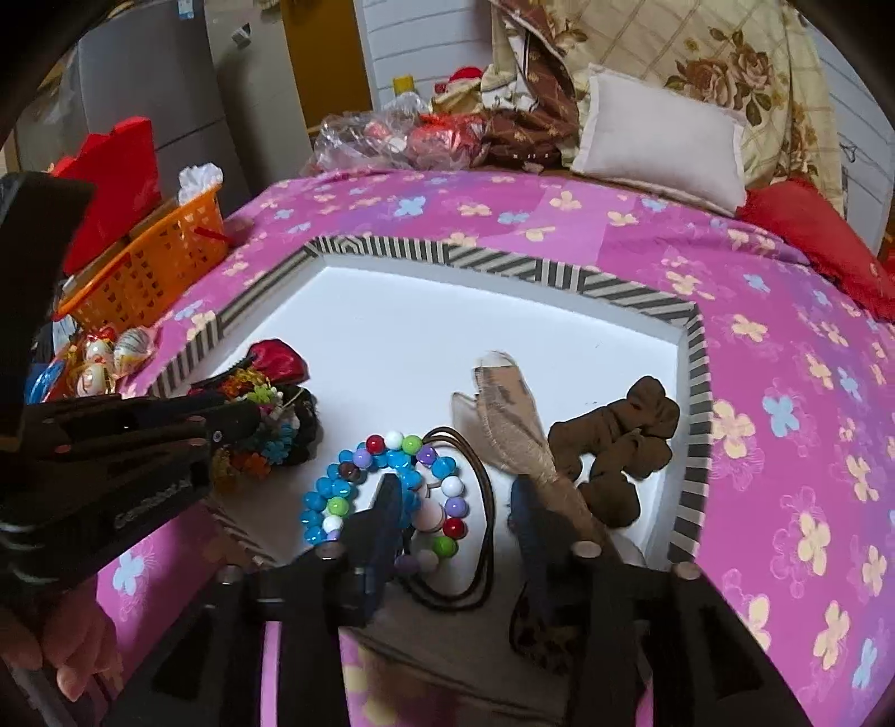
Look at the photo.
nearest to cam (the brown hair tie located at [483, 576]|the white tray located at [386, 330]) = the brown hair tie
